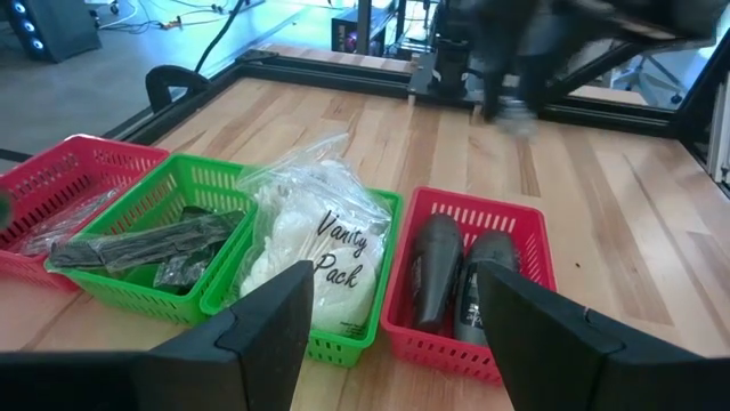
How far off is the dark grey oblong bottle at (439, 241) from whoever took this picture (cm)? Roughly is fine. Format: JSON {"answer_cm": 30}
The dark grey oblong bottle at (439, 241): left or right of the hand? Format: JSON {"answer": "right"}
